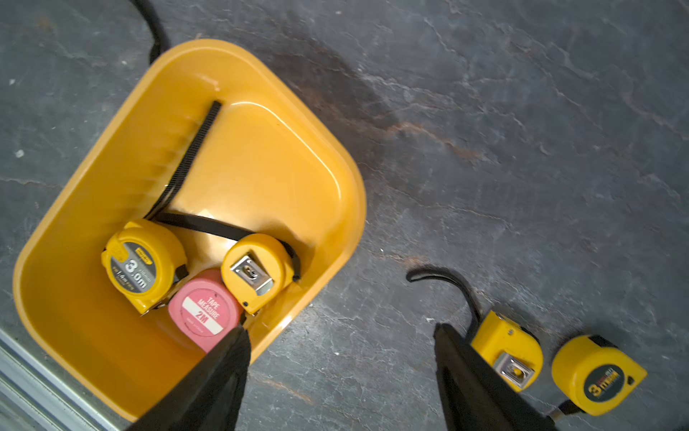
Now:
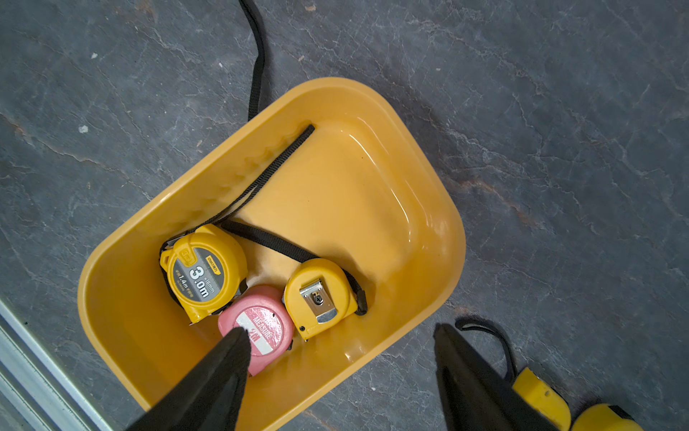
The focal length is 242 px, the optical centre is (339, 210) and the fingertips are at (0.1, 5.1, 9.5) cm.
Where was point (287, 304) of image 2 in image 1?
[226, 282]
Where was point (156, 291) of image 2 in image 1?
[107, 290]
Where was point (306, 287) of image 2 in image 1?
[236, 263]
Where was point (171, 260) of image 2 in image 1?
[107, 258]
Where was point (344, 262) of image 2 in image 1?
[281, 233]
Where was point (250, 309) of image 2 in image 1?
[193, 293]
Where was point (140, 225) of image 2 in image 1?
[55, 228]
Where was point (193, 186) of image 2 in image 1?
[99, 184]
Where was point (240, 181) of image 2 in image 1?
[163, 172]
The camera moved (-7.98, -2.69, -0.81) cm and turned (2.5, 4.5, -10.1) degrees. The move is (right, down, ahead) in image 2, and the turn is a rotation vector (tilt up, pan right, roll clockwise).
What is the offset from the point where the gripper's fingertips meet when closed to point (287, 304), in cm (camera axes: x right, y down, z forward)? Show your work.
In image 1: (226, 282)
Lens distortion: small
With the camera's turn undone = (226, 282) rotated by (-2.5, -4.5, 10.1) degrees = (188, 273)
Disparity in x = 188 - 287 = -99 px
Pixels from centre = 188 - 339 = -151 px
Depth = (focal length * move right - pixels from centre * move ahead) / disparity = (242 * (-7.98) - (-151) * (-0.81)) / (-99) = (-1931.16 - 122.31) / (-99) = -2053.47 / (-99) = 20.7 cm
Right of the camera: about -4.4 cm
Down from the camera: about 7.5 cm
Offset = (right, down, depth) - fingertips = (-4.4, 7.5, 20.7) - (0.1, 5.1, 9.5) = (-4.5, 2.4, 11.2) cm
Would closing now pinch that exact spot? no
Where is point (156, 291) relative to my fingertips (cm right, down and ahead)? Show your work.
In image 1: (107, 290)
Lens distortion: small
With the camera's turn undone = (107, 290) rotated by (-2.5, -4.5, 10.1) degrees = (51, 261)
Disparity in x = 51 - 156 = -105 px
Pixels from centre = 51 - 339 = -288 px
Depth = (focal length * move right - pixels from centre * move ahead) / disparity = (242 * (-7.98) - (-288) * (-0.81)) / (-105) = (-1931.16 - 233.28) / (-105) = -2164.44 / (-105) = 20.6 cm
Right of the camera: about -15.7 cm
Down from the camera: about 6.5 cm
Offset = (right, down, depth) - fingertips = (-15.7, 6.5, 20.6) - (0.1, 5.1, 9.5) = (-15.8, 1.4, 11.1) cm
Would closing now pinch that exact spot? no
